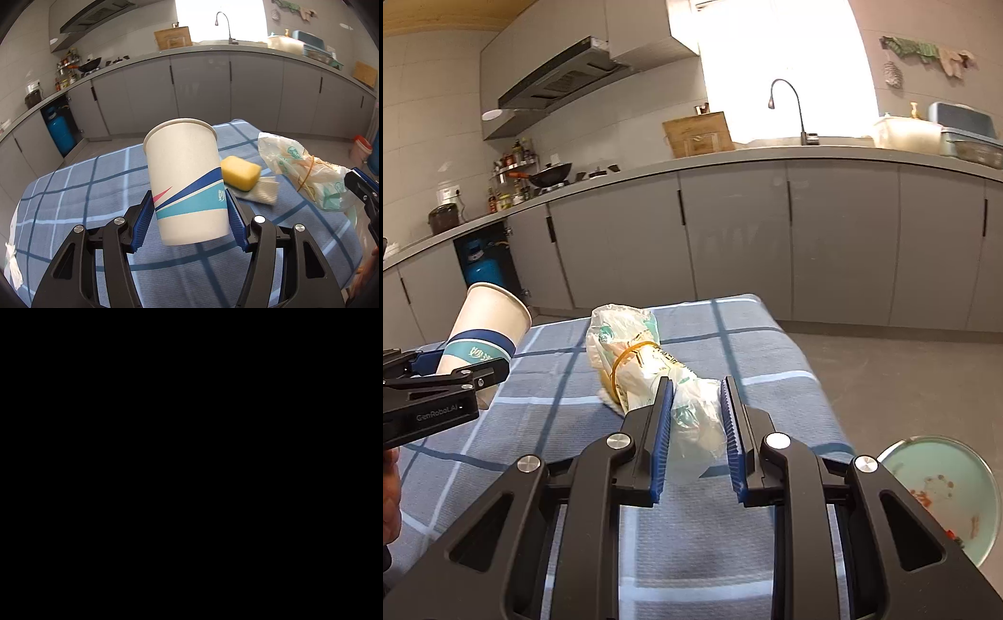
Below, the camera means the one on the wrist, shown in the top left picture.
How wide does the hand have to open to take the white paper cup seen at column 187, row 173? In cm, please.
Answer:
roughly 5.3 centimeters
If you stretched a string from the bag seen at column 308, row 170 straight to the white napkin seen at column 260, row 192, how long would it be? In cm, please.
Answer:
roughly 10.8 centimeters
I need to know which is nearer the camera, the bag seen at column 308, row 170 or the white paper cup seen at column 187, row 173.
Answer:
the white paper cup
